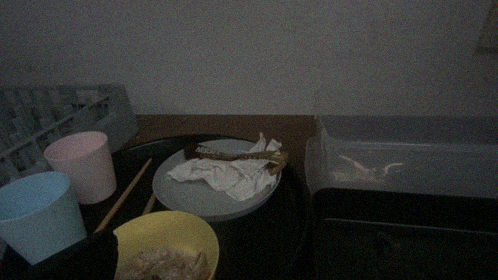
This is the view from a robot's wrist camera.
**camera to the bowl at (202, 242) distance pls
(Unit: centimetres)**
27.4 cm

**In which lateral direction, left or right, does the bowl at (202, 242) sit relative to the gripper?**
left

